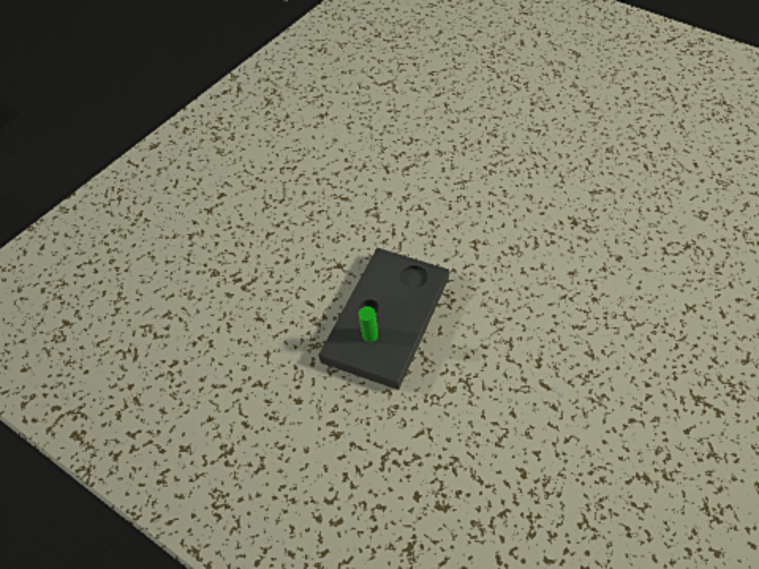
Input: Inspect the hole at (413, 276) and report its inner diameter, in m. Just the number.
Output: 0.019
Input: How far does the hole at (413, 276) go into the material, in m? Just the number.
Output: 0.003
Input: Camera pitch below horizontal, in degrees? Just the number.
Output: 55
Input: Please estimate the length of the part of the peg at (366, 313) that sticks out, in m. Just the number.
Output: 0.026
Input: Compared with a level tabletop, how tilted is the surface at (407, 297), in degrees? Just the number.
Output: 1
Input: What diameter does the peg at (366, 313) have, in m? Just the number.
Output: 0.010
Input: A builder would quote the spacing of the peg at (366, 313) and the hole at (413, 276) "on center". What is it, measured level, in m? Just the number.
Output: 0.054
